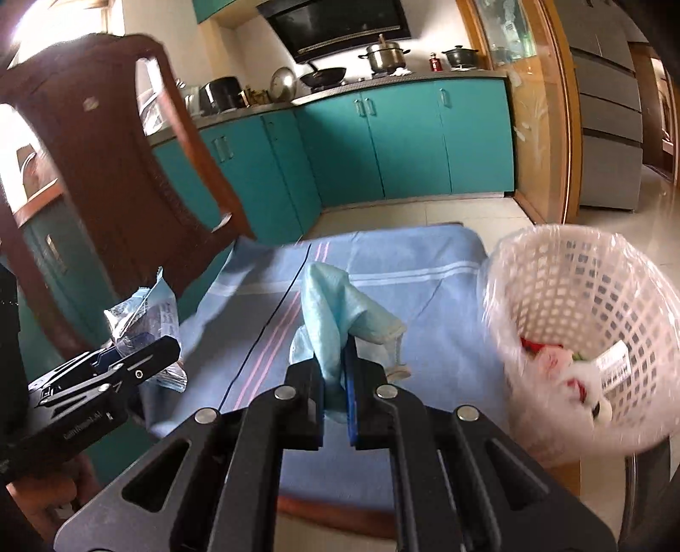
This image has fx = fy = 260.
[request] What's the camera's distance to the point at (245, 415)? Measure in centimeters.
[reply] ~6 centimeters
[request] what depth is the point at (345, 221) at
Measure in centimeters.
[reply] ~156 centimeters
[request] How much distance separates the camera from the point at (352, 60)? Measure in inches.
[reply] ~52 inches
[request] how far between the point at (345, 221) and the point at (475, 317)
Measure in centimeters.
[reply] ~138 centimeters
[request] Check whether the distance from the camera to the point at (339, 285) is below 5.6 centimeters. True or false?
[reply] false
